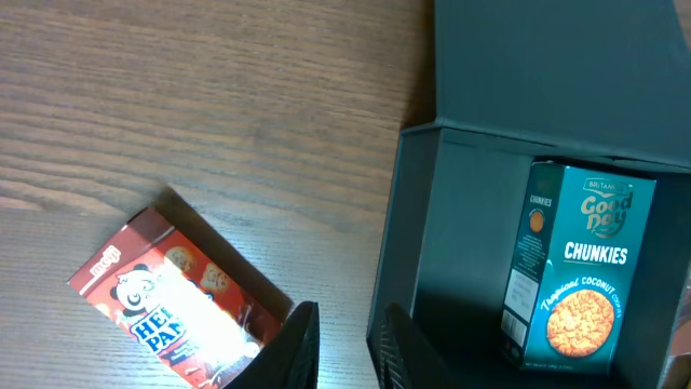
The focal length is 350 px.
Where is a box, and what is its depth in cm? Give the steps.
Position in the image: (149, 280)
Edge pixels: (139, 342), (212, 263)
Size in pixels = √((212 - 139)² + (342 - 263)²) = 108 px
Physical size ≈ 7.1 cm
Distance = focal length × physical size / size in pixels = 350 × 7.1 / 108 = 23.0 cm
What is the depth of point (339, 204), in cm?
28.5
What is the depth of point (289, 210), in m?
0.281
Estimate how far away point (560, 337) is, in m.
0.272
